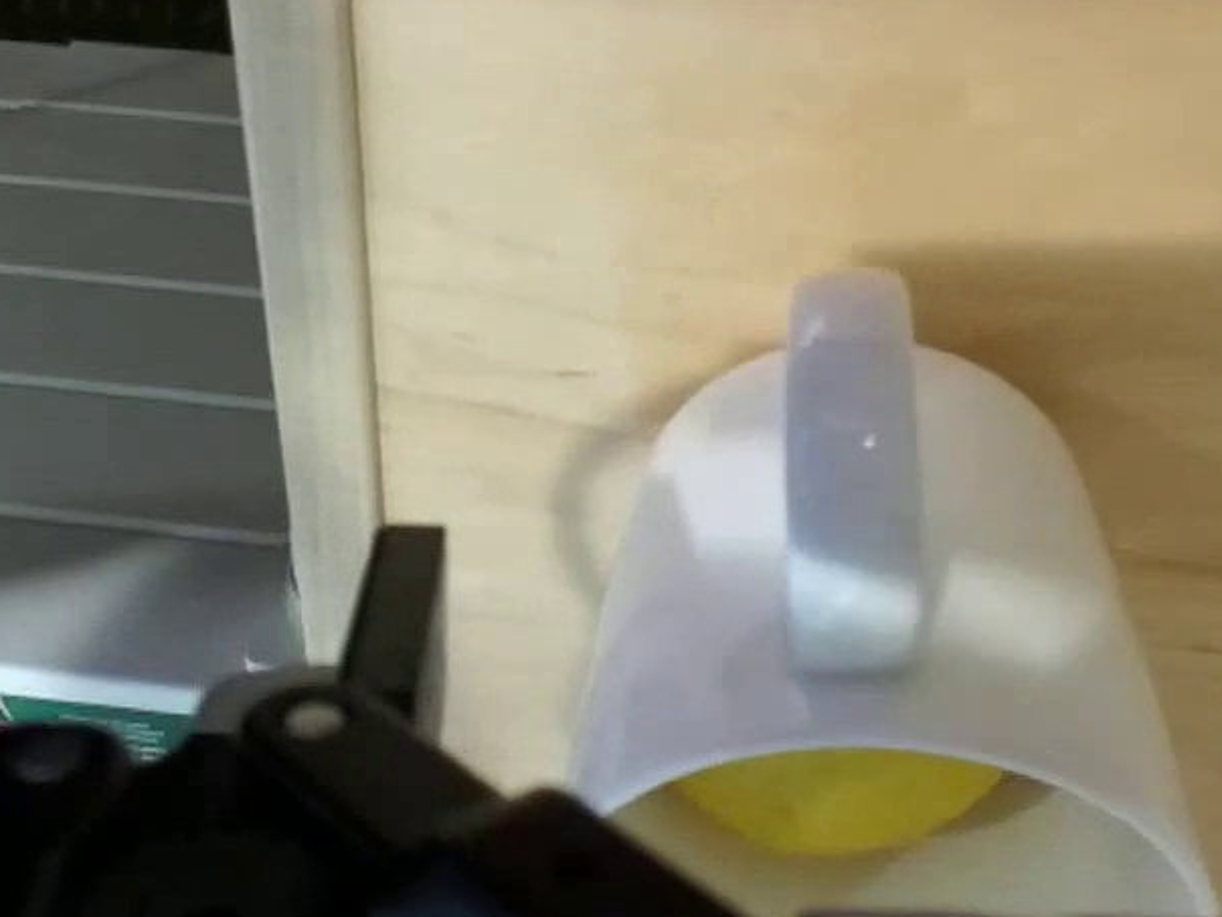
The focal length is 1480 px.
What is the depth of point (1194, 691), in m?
0.32
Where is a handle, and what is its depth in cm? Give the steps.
Pixel: (848, 379)
Opposite edges: (786, 476), (919, 471)
Size in pixels = √((919 - 786)² + (476 - 471)²) = 133 px
True size ≈ 1.9 cm
Distance from the camera = focal length × true size / size in pixels = 1480 × 1.9 / 133 = 21.1 cm
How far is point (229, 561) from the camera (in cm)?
57.3
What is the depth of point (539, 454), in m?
0.30
